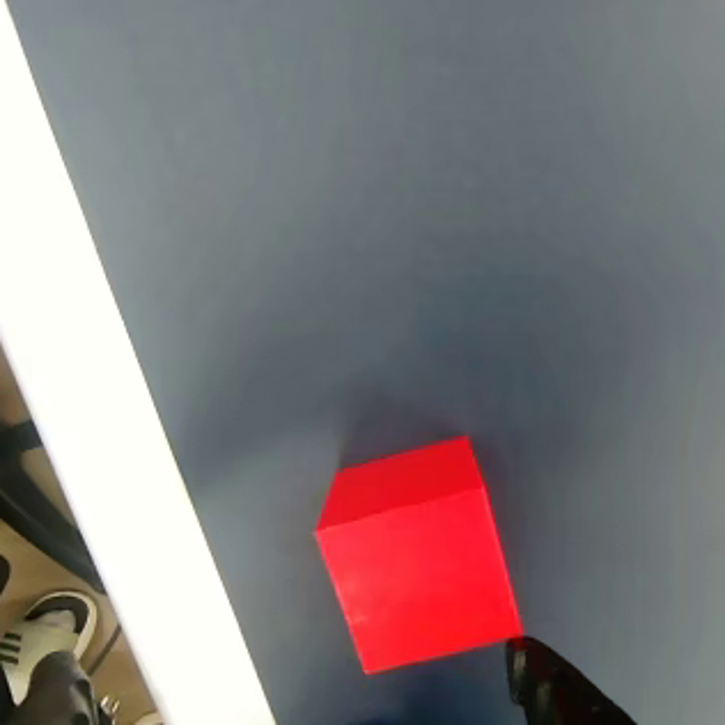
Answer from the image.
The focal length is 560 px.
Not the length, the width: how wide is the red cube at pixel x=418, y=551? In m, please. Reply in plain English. In reality, the red cube at pixel x=418, y=551 is 0.035 metres wide.
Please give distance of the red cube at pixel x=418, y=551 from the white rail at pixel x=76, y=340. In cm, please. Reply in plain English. distance from the red cube at pixel x=418, y=551 to the white rail at pixel x=76, y=340 is roughly 10.2 centimetres
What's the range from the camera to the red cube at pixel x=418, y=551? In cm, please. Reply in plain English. Measured from the camera, the red cube at pixel x=418, y=551 is 11.4 centimetres away.
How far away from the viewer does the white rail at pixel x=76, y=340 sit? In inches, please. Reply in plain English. Measured from the camera, the white rail at pixel x=76, y=340 is 5.6 inches away.
